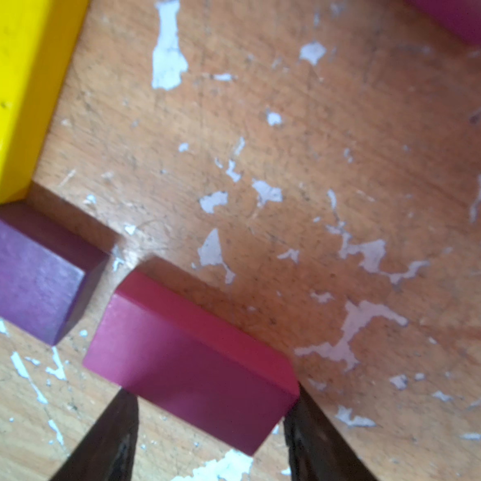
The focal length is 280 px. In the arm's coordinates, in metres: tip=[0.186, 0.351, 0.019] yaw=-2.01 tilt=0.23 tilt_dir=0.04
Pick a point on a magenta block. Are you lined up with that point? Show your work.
Magenta block: pixel (191, 361)
Where the gripper would land: (213, 399)
Error right in the image ≈ -0.006 m
Error up in the image ≈ 0.020 m
Image right, in the arm's axes = (cos(yaw), sin(yaw)) = (cos(-2.01), sin(-2.01)) = (-0.425, -0.905)
Image up, in the arm's axes = (-sin(yaw), cos(yaw)) = (0.905, -0.425)
Move = error right · image right + error up · image up = -0.006 · (-0.425, -0.905) + 0.020 · (0.905, -0.425) = (0.021, -0.003) m
Goal = tip + move = (0.186, 0.351) + (0.021, -0.003) = (0.207, 0.348) m
Distance to move = √(0.021² + (-0.003)²) = 0.021 m
Lined up (within 0.02 m)? 0.021 ≥ 0.02, so no
